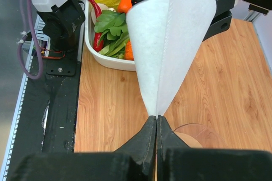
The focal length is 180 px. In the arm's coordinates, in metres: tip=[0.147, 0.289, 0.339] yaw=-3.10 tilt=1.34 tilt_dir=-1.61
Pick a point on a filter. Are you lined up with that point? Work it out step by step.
Filter: at (170, 46)
Spot straight below the gripper: (112, 163)
Error right in the picture ≈ 0.009 m
Error up in the picture ≈ 0.060 m
Picture right, in the arm's axes = (cos(yaw), sin(yaw)) = (cos(-3.10), sin(-3.10)) = (-0.999, -0.042)
Picture up, in the arm's axes = (-sin(yaw), cos(yaw)) = (0.042, -0.999)
Move = error right × picture right + error up × picture up = 0.009 × (-0.999, -0.042) + 0.060 × (0.042, -0.999) = (-0.006, -0.060) m
Target = tip + move = (0.147, 0.289) + (-0.006, -0.060) = (0.141, 0.229) m
Length of the move = √((-0.006)² + (-0.060)²) = 0.060 m
Lined up (within 0.02 m)? 0.060 ≥ 0.02, so no
